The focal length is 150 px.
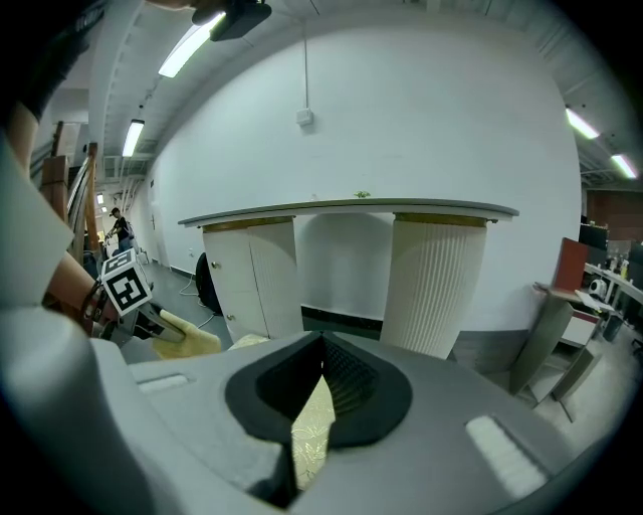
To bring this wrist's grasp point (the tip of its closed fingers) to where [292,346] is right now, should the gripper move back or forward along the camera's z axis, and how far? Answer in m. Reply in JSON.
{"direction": "back", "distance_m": 0.024}

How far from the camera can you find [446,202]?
0.223m

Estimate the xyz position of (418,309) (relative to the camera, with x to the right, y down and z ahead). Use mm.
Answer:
(264, 141, 367)

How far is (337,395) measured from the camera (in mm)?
82

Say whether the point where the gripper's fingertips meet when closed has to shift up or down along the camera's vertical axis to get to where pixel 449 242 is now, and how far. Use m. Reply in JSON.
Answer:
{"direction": "up", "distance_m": 0.088}

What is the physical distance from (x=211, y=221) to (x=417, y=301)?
62.7 cm

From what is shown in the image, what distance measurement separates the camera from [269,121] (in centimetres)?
78.6

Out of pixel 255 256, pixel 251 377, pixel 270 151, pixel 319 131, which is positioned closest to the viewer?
pixel 251 377

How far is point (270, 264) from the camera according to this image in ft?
1.752

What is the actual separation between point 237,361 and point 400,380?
0.246ft

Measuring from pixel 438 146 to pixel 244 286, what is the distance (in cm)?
107.1

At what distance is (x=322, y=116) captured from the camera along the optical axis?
2.237 ft

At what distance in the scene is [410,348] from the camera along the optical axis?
40.3 centimetres

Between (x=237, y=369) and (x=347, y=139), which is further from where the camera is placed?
(x=347, y=139)

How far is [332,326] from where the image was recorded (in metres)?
0.989

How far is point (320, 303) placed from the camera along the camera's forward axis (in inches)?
40.68

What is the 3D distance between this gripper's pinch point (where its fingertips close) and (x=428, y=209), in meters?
0.297

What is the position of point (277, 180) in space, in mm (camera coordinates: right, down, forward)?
(-283, -493, 885)

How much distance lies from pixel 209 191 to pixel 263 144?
2.378ft

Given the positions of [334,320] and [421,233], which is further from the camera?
[334,320]

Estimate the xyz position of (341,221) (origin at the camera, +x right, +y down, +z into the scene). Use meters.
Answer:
(0.105, -0.204, 0.838)

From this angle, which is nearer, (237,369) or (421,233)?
(237,369)

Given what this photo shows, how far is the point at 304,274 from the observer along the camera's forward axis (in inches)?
40.04

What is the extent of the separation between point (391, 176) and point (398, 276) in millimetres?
537

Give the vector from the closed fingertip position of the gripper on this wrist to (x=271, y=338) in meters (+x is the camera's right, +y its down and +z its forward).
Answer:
(-0.212, 0.295, 0.489)

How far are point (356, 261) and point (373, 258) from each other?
99mm

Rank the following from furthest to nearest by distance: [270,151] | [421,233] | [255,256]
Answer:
1. [270,151]
2. [255,256]
3. [421,233]
